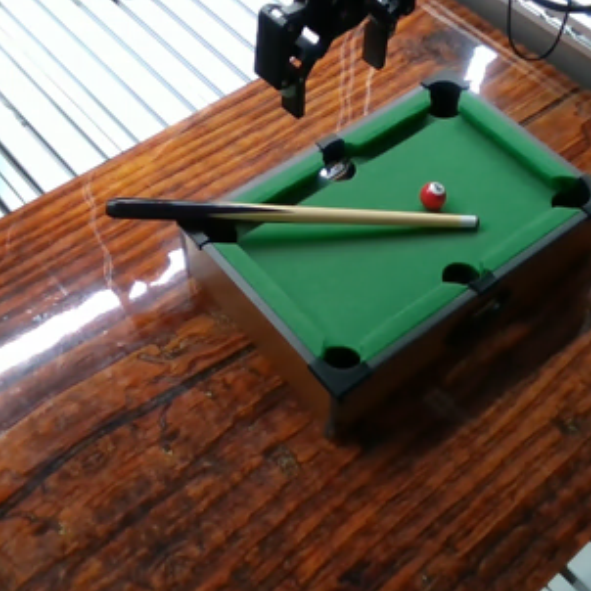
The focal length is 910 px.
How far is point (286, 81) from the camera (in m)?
0.687
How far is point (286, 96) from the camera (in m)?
0.700
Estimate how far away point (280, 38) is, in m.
0.640
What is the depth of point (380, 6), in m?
0.689
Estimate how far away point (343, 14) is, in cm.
65.9
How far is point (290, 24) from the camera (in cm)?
63.7
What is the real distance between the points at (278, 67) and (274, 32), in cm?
2.8
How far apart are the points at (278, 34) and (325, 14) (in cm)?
4.4
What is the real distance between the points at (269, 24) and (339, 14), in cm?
5.4
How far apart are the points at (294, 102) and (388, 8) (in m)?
0.101
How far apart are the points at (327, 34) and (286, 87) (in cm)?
5.3
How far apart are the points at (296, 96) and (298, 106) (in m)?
0.009
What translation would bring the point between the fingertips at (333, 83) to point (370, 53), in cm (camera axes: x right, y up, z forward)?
3.1, 2.7, 1.4
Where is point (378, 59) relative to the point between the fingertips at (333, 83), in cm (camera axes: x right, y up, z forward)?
3.8, 2.2, 1.0
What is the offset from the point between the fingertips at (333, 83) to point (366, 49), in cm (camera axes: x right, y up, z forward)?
2.8, 3.1, 1.6
